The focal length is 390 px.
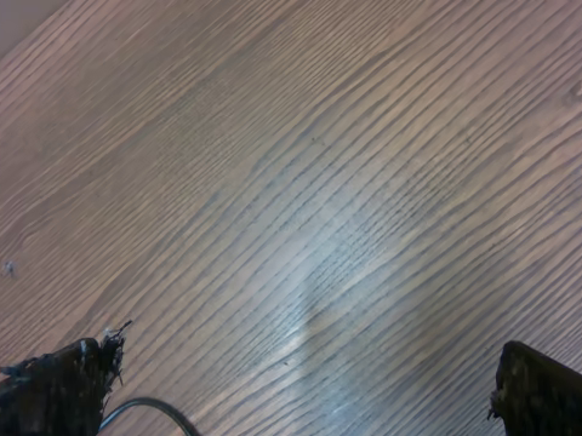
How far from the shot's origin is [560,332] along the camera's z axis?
24.2cm

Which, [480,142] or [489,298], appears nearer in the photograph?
[489,298]

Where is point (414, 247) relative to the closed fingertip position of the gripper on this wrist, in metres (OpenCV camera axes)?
(0.082, -0.014, 0.176)

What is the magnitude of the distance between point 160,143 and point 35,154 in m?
0.121

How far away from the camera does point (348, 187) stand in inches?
11.40

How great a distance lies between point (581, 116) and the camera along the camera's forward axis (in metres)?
0.263

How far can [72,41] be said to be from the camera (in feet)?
1.225

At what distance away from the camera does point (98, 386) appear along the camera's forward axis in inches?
3.57

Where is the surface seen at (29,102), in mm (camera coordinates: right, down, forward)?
(-240, -107, 369)

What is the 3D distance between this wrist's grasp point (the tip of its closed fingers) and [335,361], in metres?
0.187

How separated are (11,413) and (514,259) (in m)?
0.272

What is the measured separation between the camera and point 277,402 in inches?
10.68

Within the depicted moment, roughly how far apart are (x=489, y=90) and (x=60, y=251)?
361mm

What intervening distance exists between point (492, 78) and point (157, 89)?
27.1 cm

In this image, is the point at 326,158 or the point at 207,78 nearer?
the point at 326,158

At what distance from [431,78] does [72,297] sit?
329 mm

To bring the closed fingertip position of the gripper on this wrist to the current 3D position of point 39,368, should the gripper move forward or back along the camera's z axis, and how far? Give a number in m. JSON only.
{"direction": "back", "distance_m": 0.020}

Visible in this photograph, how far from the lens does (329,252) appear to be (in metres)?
0.283

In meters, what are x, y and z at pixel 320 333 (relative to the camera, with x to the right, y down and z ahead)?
(0.021, 0.081, 0.274)

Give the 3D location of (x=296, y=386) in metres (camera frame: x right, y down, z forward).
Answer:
(0.004, 0.116, 0.270)

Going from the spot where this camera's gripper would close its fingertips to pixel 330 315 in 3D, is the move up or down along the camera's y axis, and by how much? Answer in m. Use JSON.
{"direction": "down", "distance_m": 0.034}

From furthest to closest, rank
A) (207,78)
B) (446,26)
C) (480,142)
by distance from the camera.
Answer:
(207,78)
(446,26)
(480,142)

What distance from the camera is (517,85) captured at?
10.90 inches

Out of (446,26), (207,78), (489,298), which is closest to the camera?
(489,298)

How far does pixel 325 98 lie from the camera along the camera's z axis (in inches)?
12.09
